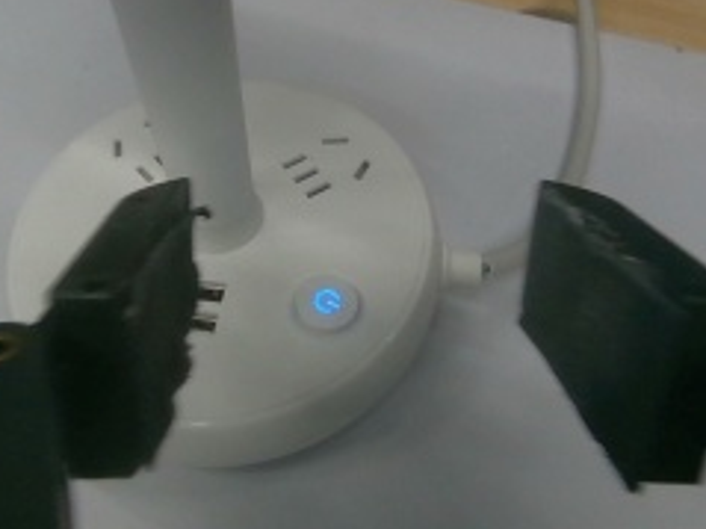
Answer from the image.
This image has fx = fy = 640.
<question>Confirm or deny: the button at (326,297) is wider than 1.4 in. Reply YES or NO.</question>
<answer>NO</answer>
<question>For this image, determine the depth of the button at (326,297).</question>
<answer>Around 15.7 cm.</answer>
